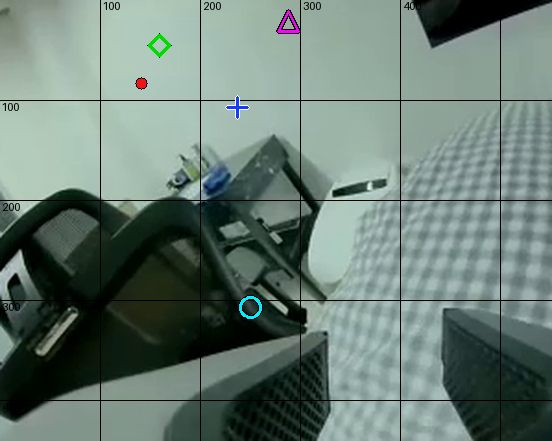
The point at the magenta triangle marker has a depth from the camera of 1032 mm.
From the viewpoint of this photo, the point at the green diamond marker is 1394 mm away.
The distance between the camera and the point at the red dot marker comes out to 1623 mm.
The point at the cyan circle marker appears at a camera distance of 636 mm.
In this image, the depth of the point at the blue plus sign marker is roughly 1451 mm.
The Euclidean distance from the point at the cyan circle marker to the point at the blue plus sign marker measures 1132 mm.
